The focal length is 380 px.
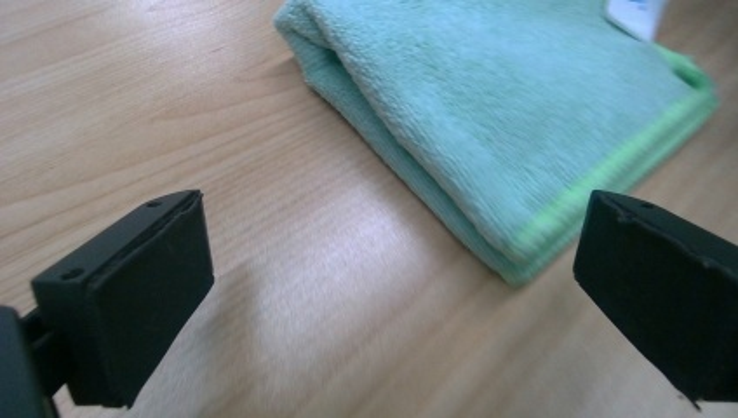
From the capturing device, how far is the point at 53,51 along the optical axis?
0.474 ft

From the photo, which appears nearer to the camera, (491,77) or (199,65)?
(491,77)

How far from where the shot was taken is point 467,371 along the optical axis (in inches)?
4.17

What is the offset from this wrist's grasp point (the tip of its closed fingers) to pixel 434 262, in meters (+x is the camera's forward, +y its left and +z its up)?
(0.008, -0.011, -0.015)

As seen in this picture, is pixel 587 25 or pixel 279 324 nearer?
pixel 279 324

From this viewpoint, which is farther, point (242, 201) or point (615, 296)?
point (242, 201)

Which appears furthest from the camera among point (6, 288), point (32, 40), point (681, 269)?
point (32, 40)

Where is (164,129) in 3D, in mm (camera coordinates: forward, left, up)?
(133, 72, 28)

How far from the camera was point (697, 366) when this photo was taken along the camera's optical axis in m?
0.062

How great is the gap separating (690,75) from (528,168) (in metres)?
0.089

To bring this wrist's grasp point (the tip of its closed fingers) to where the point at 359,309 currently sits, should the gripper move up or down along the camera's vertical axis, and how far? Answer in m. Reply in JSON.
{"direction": "down", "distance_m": 0.027}

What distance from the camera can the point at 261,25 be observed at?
0.158 m

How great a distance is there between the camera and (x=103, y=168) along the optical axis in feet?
0.409

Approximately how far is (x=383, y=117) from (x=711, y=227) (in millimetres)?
122

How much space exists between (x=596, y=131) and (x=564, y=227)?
1.43 inches

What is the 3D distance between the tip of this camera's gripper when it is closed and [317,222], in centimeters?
2.9

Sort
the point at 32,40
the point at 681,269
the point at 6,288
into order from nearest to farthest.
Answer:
the point at 681,269
the point at 6,288
the point at 32,40

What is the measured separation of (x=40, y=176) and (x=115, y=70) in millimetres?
48

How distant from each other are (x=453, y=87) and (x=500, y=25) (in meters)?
0.041

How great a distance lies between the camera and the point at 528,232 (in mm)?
105

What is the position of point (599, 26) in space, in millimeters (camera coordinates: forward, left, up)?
(148, -91, 72)

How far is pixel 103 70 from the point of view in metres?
0.142

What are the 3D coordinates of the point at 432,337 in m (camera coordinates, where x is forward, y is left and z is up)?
(0.109, -0.018, -0.037)

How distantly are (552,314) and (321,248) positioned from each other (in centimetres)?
7.4

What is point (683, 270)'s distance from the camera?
0.063m

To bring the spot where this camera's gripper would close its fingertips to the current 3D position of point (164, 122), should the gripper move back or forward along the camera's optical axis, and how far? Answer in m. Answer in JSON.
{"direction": "forward", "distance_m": 0.022}

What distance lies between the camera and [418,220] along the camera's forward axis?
12.5 cm
